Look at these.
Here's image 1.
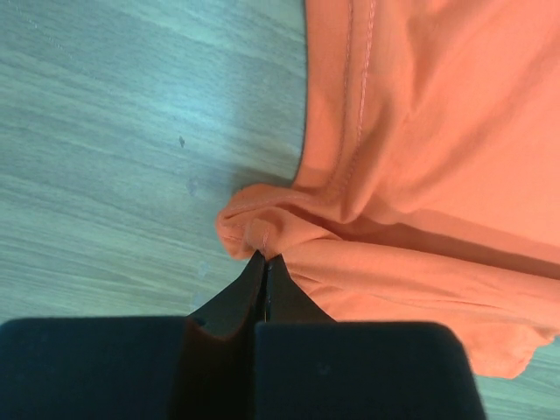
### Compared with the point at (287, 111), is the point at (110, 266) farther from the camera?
yes

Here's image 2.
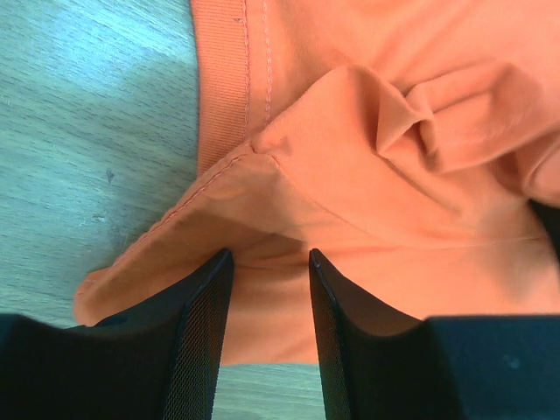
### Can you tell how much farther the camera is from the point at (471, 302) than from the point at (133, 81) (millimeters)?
102

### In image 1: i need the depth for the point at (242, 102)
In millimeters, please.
161

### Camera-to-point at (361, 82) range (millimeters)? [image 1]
153

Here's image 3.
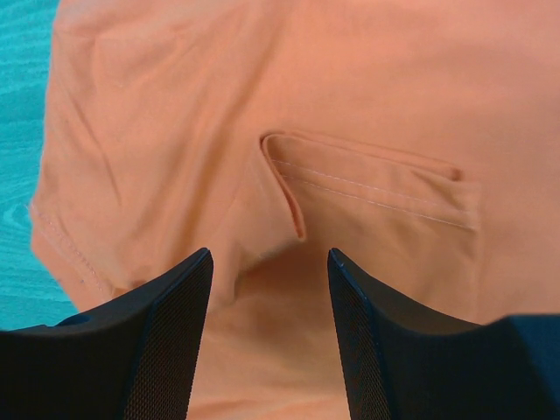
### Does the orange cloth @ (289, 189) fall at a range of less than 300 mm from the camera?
yes

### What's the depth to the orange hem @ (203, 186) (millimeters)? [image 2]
135

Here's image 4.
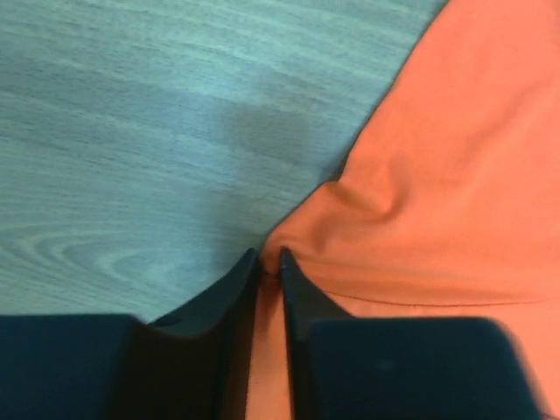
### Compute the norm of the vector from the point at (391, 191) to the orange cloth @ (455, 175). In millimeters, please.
29

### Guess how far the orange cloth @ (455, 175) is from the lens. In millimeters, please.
147

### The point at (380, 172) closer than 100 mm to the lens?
no

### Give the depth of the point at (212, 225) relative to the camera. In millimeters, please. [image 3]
183

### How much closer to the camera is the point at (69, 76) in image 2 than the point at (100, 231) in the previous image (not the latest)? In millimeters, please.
92

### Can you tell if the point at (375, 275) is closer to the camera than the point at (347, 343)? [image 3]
no

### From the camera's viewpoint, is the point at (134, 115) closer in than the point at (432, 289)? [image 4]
yes

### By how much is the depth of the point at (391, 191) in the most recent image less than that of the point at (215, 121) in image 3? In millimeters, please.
26

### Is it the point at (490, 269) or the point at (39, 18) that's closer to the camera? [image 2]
point at (39, 18)

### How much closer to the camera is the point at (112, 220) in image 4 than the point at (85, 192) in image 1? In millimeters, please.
41

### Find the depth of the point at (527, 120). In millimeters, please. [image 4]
146

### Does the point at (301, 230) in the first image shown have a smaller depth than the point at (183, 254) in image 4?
no

